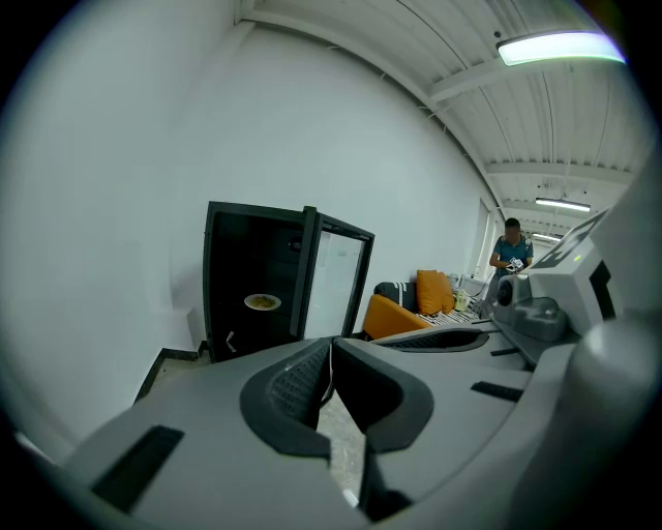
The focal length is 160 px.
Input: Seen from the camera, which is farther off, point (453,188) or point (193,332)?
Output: point (453,188)
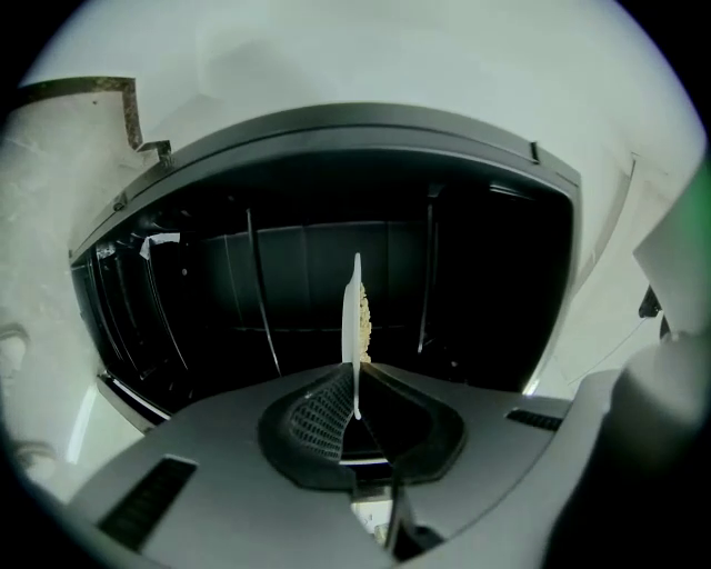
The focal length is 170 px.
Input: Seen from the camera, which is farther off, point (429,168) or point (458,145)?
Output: point (429,168)
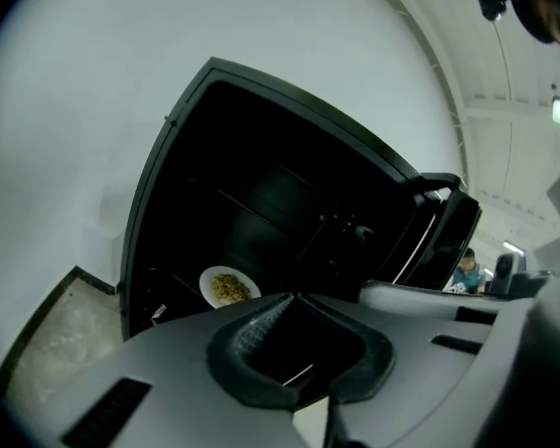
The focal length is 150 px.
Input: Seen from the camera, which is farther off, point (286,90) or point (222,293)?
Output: point (222,293)
